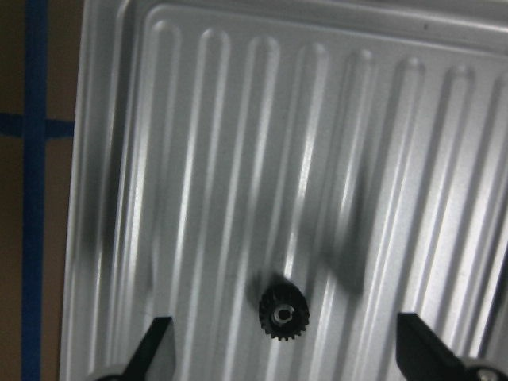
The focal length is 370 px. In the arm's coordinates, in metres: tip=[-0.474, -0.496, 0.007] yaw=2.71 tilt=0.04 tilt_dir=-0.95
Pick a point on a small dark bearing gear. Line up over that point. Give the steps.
Small dark bearing gear: at (284, 315)
Spot straight below the gripper: (282, 323)
Gap right in the picture ≈ 0.001 m
Gap up in the picture ≈ 0.004 m
Picture right, in the arm's axes = (cos(yaw), sin(yaw)) = (cos(2.71), sin(2.71)) = (-0.908, 0.418)
Picture up, in the arm's axes = (-sin(yaw), cos(yaw)) = (-0.418, -0.908)
Move = gap right × picture right + gap up × picture up = 0.001 × (-0.908, 0.418) + 0.004 × (-0.418, -0.908) = (-0.003, -0.003) m
Goal = tip + move = (-0.474, -0.496) + (-0.003, -0.003) = (-0.477, -0.499) m
Length of the move = √((-0.003)² + (-0.003)²) = 0.004 m
Lined up before the move (within 0.02 m)? 0.004 < 0.02, so yes
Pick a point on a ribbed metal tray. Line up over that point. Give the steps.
Ribbed metal tray: at (318, 144)
Spot straight below the gripper: (282, 323)
Gap right in the picture ≈ 0.016 m
Gap up in the picture ≈ 0.077 m
Picture right, in the arm's axes = (cos(yaw), sin(yaw)) = (cos(2.71), sin(2.71)) = (-0.908, 0.418)
Picture up, in the arm's axes = (-sin(yaw), cos(yaw)) = (-0.418, -0.908)
Move = gap right × picture right + gap up × picture up = 0.016 × (-0.908, 0.418) + 0.077 × (-0.418, -0.908) = (-0.047, -0.063) m
Goal = tip + move = (-0.474, -0.496) + (-0.047, -0.063) = (-0.521, -0.559) m
Length of the move = √((-0.047)² + (-0.063)²) = 0.079 m
Lined up before the move (within 0.02 m)? 0.079 ≥ 0.02, so no
